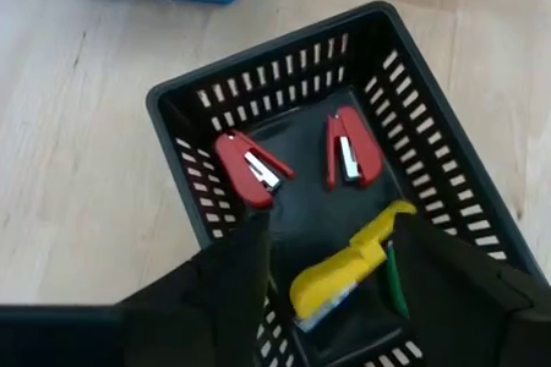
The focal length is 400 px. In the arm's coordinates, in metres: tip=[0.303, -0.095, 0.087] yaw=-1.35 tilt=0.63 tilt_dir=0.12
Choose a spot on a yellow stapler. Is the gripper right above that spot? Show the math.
Yellow stapler: at (342, 273)
Going straight down, the gripper lands at: (301, 250)
Gap right in the picture ≈ 0.017 m
Gap up in the picture ≈ -0.011 m
Picture right, in the arm's axes = (cos(yaw), sin(yaw)) = (cos(-1.35), sin(-1.35)) = (0.219, -0.976)
Picture up, in the arm's axes = (-sin(yaw), cos(yaw)) = (0.976, 0.219)
Move = gap right * picture right + gap up * picture up = 0.017 * (0.219, -0.976) + (-0.011) * (0.976, 0.219) = (-0.007, -0.019) m
New position = tip + move = (0.303, -0.095) + (-0.007, -0.019) = (0.296, -0.114) m
Distance to move = sqrt((-0.007)^2 + (-0.019)^2) = 0.02025 m
Lined up (within 0.02 m)? 0.02025 >= 0.02, so no
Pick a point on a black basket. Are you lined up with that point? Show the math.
Black basket: at (437, 169)
Going straight down, the gripper lands at: (301, 250)
Gap right in the picture ≈ 0.060 m
Gap up in the picture ≈ 0.034 m
Picture right, in the arm's axes = (cos(yaw), sin(yaw)) = (cos(-1.35), sin(-1.35)) = (0.219, -0.976)
Picture up, in the arm's axes = (-sin(yaw), cos(yaw)) = (0.976, 0.219)
Move = gap right * picture right + gap up * picture up = 0.060 * (0.219, -0.976) + 0.034 * (0.976, 0.219) = (0.046, -0.051) m
New position = tip + move = (0.303, -0.095) + (0.046, -0.051) = (0.349, -0.146) m
Distance to move = sqrt(0.046^2 + (-0.051)^2) = 0.069 m
Lined up (within 0.02 m)? 0.069 >= 0.02, so no
